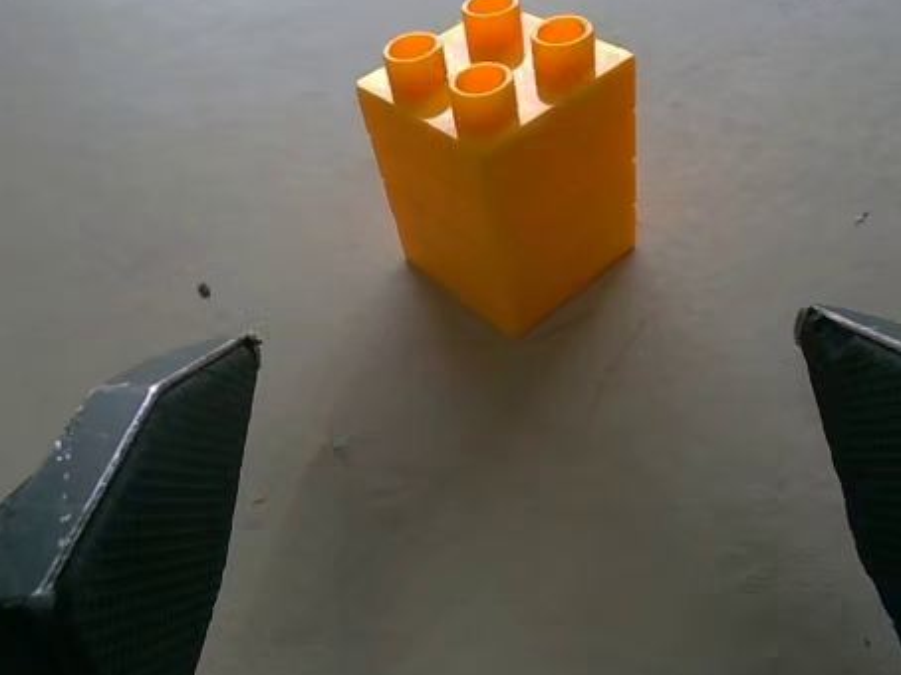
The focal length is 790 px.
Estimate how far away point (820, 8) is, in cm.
20.2
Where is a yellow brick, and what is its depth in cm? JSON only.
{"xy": [514, 207], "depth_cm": 12.8}
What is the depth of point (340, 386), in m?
0.142
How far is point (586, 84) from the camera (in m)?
0.124
